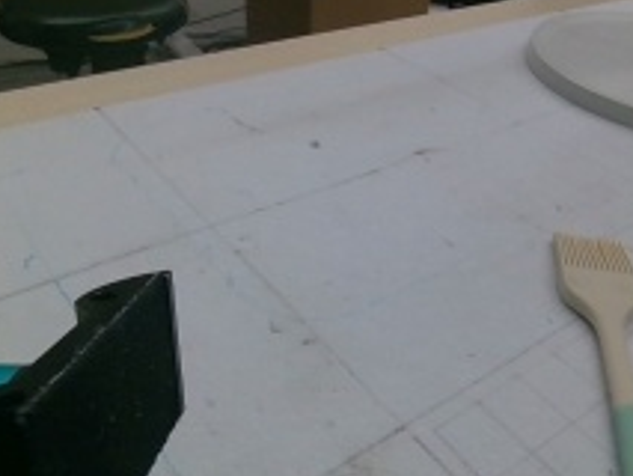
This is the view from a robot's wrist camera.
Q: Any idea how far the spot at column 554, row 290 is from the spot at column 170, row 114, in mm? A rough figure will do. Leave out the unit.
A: 226
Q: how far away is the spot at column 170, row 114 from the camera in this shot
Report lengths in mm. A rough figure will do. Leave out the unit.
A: 366
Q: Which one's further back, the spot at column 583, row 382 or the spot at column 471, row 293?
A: spot at column 471, row 293
